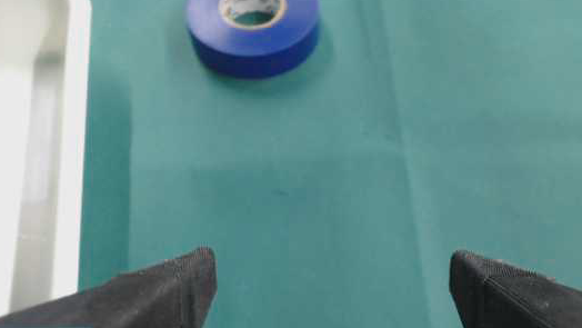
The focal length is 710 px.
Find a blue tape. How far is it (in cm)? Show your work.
Position in the image: (237, 49)
Endpoints: (188, 26), (318, 26)
Size in the image = 318 − 188 = 130 px
Real size ≈ 7.1 cm
Distance = focal length × real size ÷ size in the image = 710 × 7.1 ÷ 130 = 38.8 cm
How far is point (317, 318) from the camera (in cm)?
31.6
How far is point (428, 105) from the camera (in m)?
0.378
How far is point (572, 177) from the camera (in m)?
0.354
